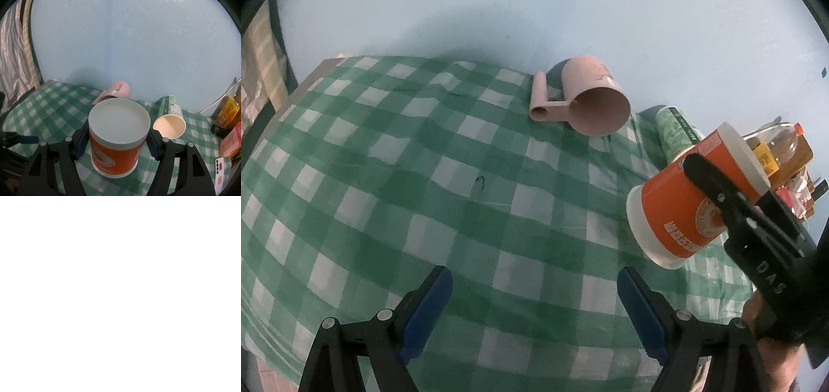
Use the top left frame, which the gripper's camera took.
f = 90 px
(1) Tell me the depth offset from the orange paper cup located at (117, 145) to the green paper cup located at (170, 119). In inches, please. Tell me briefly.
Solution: The gap is 7.0 inches.
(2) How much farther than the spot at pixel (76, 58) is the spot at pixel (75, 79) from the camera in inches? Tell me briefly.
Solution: About 2.6 inches further away.
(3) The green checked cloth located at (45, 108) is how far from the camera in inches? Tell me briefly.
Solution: Maybe 10.4 inches.
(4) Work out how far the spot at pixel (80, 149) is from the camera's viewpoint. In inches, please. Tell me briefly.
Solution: About 2.9 inches from the camera.
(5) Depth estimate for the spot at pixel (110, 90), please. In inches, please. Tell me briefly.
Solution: About 10.2 inches.
